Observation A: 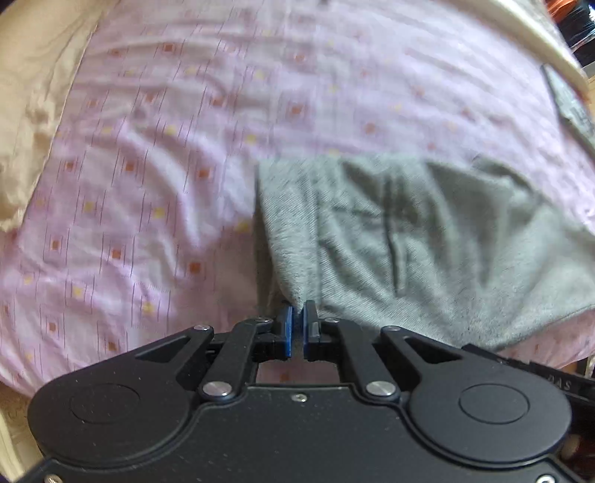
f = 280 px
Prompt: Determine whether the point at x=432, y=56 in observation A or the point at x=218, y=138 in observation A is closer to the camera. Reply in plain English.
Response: Weighing the point at x=432, y=56 in observation A against the point at x=218, y=138 in observation A for camera distance, the nearer is the point at x=218, y=138 in observation A.

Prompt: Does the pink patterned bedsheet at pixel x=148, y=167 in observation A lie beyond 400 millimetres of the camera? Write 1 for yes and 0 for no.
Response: 0

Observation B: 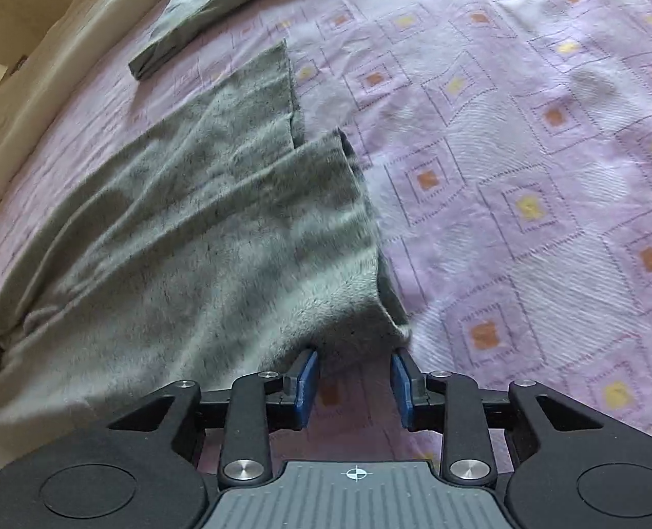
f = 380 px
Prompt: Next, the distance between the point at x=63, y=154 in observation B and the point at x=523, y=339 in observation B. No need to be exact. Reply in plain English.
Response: Measured in 3D, the distance from the point at x=63, y=154 in observation B to the point at x=523, y=339 in observation B is 683 millimetres.

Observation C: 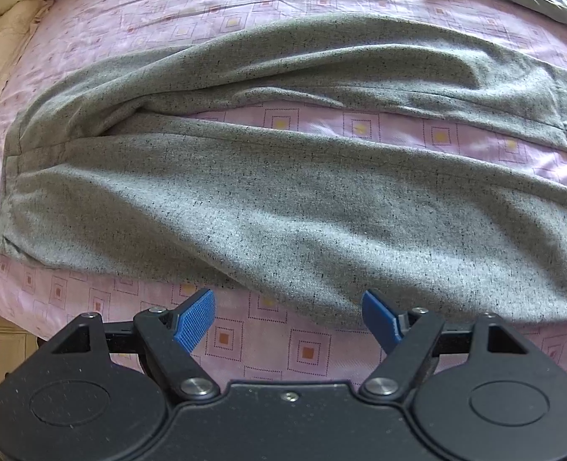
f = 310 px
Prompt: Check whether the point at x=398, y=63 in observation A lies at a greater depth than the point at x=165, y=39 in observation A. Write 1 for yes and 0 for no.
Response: 1

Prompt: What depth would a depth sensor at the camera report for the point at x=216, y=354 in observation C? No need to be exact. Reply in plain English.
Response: From the look of it, the point at x=216, y=354 in observation C is 278 millimetres from the camera.

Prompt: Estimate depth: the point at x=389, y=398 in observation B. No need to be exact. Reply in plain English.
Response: From the lens, the point at x=389, y=398 in observation B is about 155 millimetres away.

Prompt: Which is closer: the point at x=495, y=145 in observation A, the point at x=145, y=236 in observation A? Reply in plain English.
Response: Comparing how far the point at x=495, y=145 in observation A and the point at x=145, y=236 in observation A are from the camera, the nearer is the point at x=145, y=236 in observation A.

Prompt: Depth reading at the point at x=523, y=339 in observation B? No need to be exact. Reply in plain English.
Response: From the look of it, the point at x=523, y=339 in observation B is 133 millimetres from the camera.

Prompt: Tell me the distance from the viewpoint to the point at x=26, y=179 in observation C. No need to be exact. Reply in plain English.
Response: The distance between the lens and the point at x=26, y=179 in observation C is 338 millimetres.

